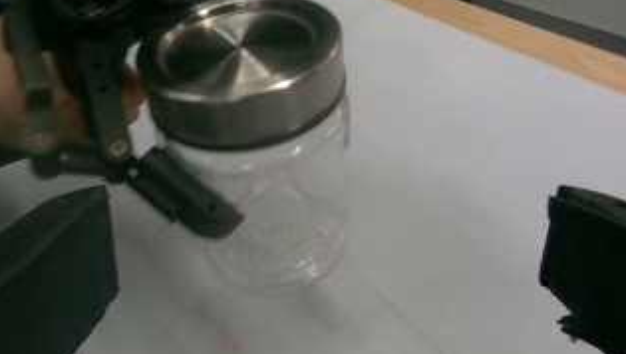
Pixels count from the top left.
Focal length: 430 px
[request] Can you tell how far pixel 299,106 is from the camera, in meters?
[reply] approximately 0.141 m
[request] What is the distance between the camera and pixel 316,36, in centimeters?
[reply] approximately 15.1 cm
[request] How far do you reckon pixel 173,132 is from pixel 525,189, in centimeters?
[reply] approximately 26.8 cm
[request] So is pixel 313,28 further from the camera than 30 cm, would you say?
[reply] nope
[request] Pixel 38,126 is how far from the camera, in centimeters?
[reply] approximately 13.1 cm
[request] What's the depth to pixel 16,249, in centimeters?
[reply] approximately 6.1 cm
